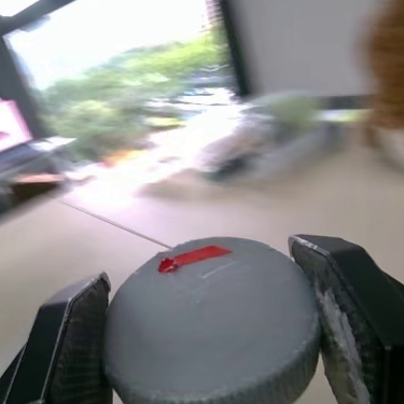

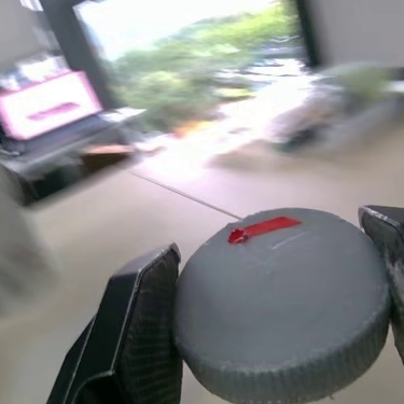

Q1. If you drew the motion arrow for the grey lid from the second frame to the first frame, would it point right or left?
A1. left

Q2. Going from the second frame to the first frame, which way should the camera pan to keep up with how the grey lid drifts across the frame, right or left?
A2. left

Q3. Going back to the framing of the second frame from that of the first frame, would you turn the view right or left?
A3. left

